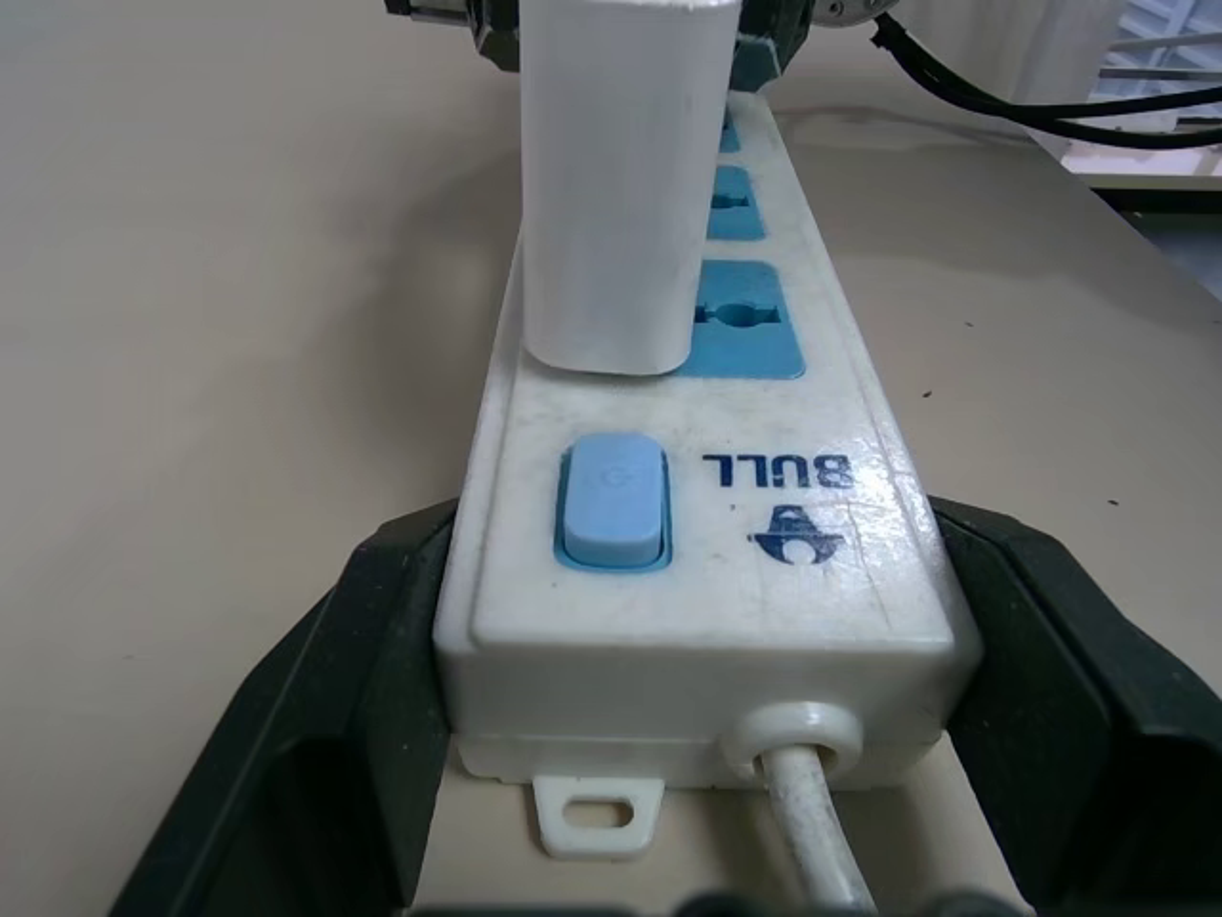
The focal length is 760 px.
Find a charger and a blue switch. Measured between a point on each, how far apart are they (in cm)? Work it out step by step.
Charger: at (615, 182), depth ≈ 8.5 cm
Blue switch: at (611, 501), depth ≈ 8.4 cm
Difference in the image plane ≈ 3.6 cm
Depth difference = 8.5 - 8.4 = 0.1 cm
Total distance = √(difference in the image plane² + depth difference²) = √(3.6² + 0.1²) = 3.6 cm
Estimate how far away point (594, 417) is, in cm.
9.8
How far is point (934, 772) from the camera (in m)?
0.10
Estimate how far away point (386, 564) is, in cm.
7.9
